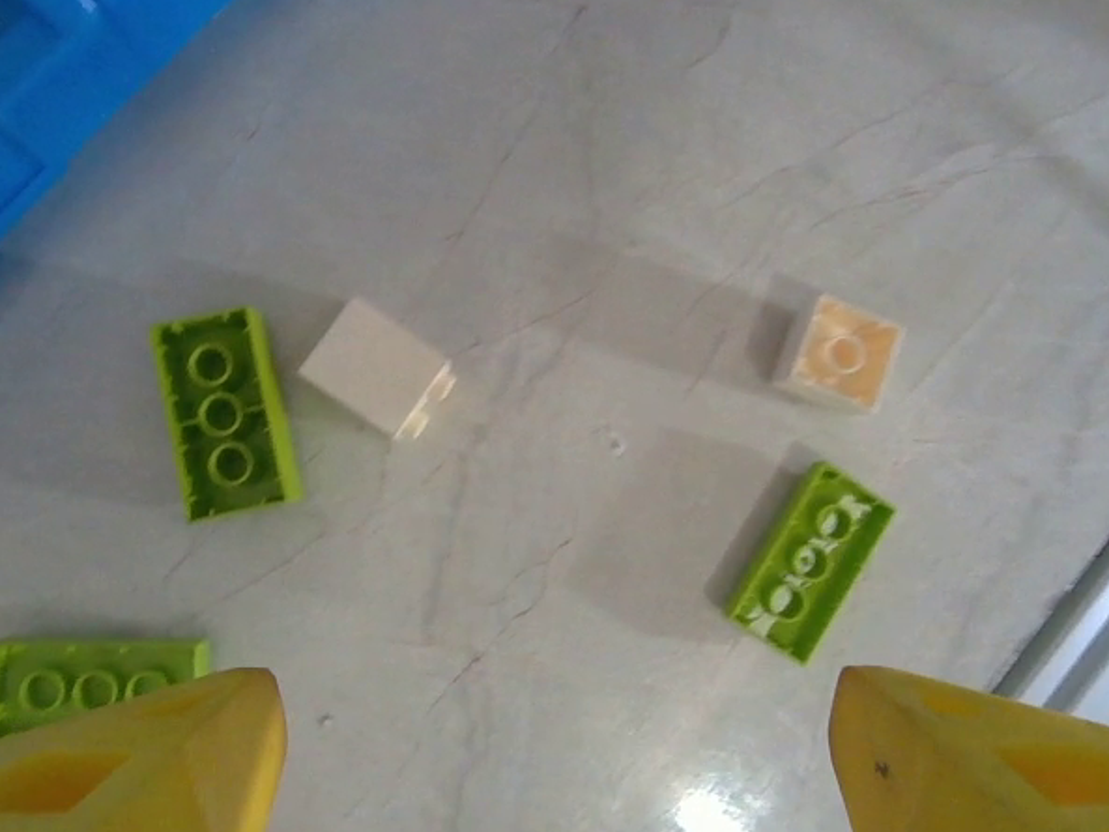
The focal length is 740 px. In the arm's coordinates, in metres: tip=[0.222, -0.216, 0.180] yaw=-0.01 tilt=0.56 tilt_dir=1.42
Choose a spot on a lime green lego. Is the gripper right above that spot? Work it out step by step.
Lime green lego: pixel (820, 545)
Going straight down, the gripper lands at: (511, 581)
Error right in the picture ≈ 0.107 m
Error up in the picture ≈ 0.011 m
Picture right, in the arm's axes = (cos(yaw), sin(yaw)) = (cos(-0.01), sin(-0.01)) = (1.000, -0.010)
Picture up, in the arm's axes = (-sin(yaw), cos(yaw)) = (0.010, 1.000)
Move = error right × picture right + error up × picture up = 0.107 × (1.000, -0.010) + 0.011 × (0.010, 1.000) = (0.107, 0.010) m
New position = tip + move = (0.222, -0.216) + (0.107, 0.010) = (0.329, -0.206) m
Distance to move = √(0.107² + 0.010²) = 0.107 m
Lined up (within 0.02 m)? 0.107 ≥ 0.02, so no
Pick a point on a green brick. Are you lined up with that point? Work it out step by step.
Green brick: pixel (43, 681)
Going straight down, the gripper lands at: (511, 581)
Error right in the picture ≈ -0.148 m
Error up in the picture ≈ -0.029 m
Picture right, in the arm's axes = (cos(yaw), sin(yaw)) = (cos(-0.01), sin(-0.01)) = (1.000, -0.010)
Picture up, in the arm's axes = (-sin(yaw), cos(yaw)) = (0.010, 1.000)
Move = error right × picture right + error up × picture up = -0.148 × (1.000, -0.010) + (-0.029) × (0.010, 1.000) = (-0.148, -0.028) m
New position = tip + move = (0.222, -0.216) + (-0.148, -0.028) = (0.074, -0.244) m
Distance to move = √((-0.148)² + (-0.028)²) = 0.151 m
Lined up (within 0.02 m)? 0.151 ≥ 0.02, so no
